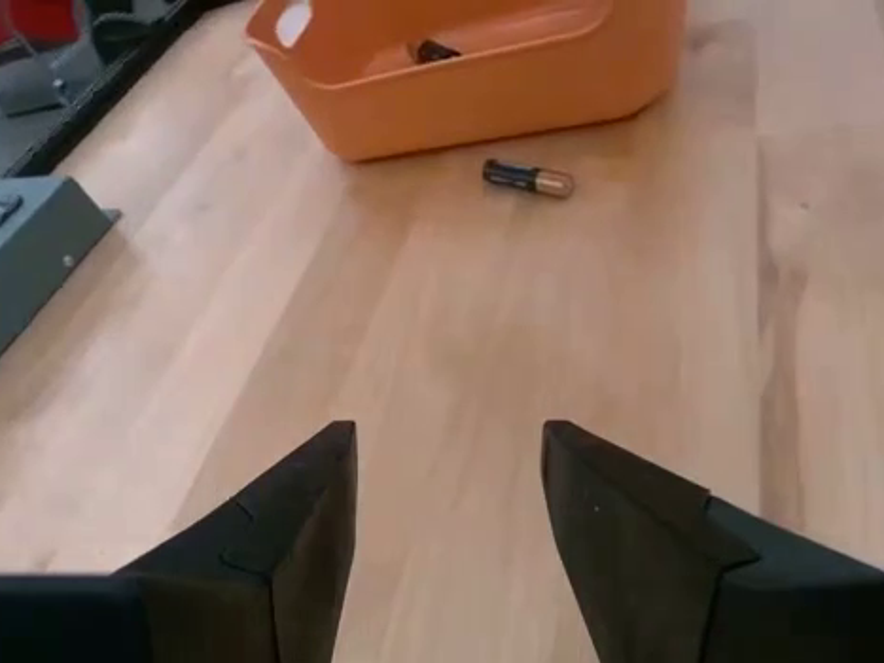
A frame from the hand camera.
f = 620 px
Measured left/right from the fingertips, the small dark battery near (540, 180) sits 4.8 centimetres right.
In the plane normal to the approach direction, the tool must move to align with the orange plastic tray near (566, 65) by 5.8 centimetres right and 7.9 centimetres up.
Projected onto the approach axis, the distance from the fingertips to the orange plastic tray near (566, 65) comes to 18.2 centimetres.
Looking down the gripper's axis, the fingertips are behind the small dark battery near (540, 180) by 17.1 centimetres.
